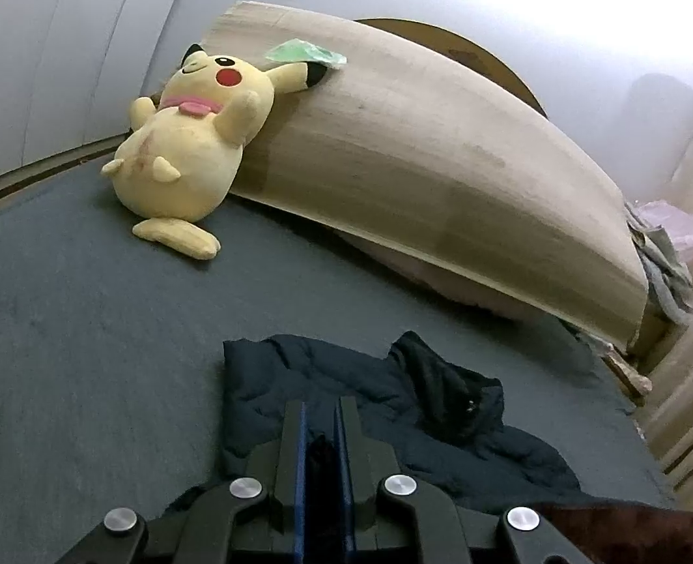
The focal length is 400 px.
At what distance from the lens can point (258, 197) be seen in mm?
690

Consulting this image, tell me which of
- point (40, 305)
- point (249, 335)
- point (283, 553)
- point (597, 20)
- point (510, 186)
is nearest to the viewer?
point (283, 553)

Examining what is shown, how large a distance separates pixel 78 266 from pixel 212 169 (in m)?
0.208

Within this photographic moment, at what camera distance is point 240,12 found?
675 millimetres

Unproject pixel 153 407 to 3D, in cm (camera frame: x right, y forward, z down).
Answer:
(-16.3, 29.8, 10.6)

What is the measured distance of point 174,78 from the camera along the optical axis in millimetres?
502

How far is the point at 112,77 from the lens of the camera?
1352 mm

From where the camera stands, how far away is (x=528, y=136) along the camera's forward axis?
2.383 feet

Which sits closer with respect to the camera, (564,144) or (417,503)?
(417,503)

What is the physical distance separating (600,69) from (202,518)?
2.161 metres

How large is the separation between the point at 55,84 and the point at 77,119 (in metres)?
0.244

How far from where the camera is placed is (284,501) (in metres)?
0.070

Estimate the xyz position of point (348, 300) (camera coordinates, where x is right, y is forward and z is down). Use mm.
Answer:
(3, 601, 27)

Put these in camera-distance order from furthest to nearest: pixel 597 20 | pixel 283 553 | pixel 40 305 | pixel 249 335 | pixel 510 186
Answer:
pixel 597 20 > pixel 510 186 > pixel 249 335 > pixel 40 305 > pixel 283 553

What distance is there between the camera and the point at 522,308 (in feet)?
2.617

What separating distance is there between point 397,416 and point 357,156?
1.429 ft

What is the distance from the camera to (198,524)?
2.40 inches

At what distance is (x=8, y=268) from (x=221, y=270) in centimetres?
27.6

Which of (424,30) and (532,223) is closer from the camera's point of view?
(532,223)

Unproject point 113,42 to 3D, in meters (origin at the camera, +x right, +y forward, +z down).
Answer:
(-0.936, 1.219, -1.015)

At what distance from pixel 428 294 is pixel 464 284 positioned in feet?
0.239

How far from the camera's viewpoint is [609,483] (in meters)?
0.533

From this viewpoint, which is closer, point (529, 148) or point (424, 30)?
point (529, 148)
